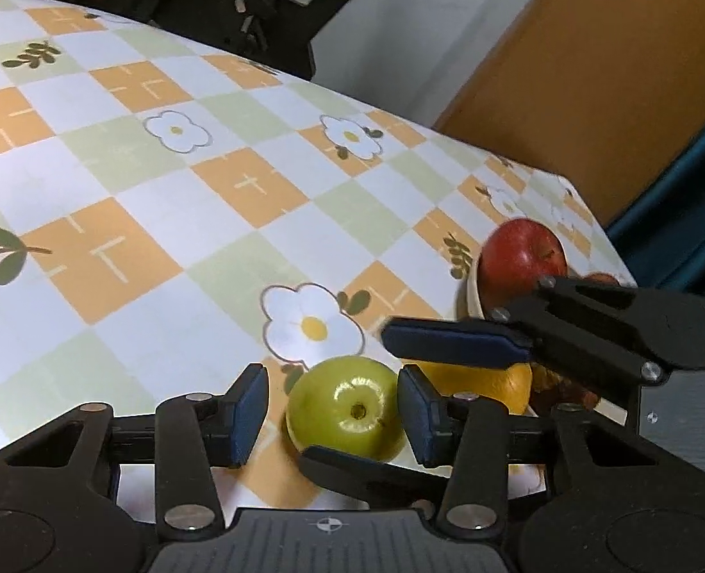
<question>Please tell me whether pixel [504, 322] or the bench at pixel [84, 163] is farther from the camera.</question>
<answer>the bench at pixel [84, 163]</answer>
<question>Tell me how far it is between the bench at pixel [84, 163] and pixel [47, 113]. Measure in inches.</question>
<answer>about 1.9 inches</answer>
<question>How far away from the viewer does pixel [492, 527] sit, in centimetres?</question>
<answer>about 6.0 centimetres</answer>
